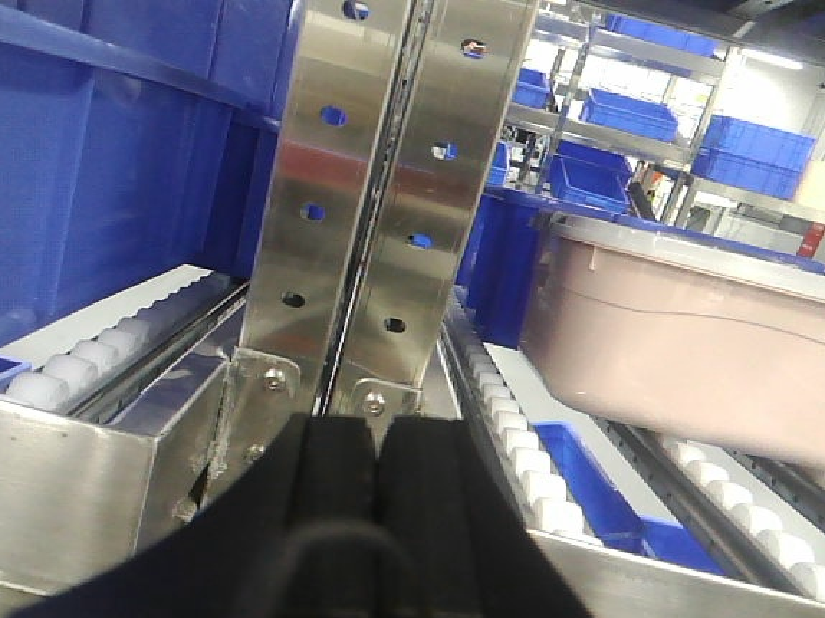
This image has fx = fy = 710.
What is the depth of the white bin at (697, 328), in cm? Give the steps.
Physical size ≈ 14.9 cm
Opposite edges: (672, 433), (716, 249)
Apparent size = √((716 − 672)² + (433 − 249)²) = 189 px
Distance from the camera = focal length × physical size / apparent size = 710 × 14.9 / 189 = 56.0 cm
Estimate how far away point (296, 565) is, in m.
0.075
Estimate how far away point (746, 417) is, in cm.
55.3
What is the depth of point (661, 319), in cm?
53.0
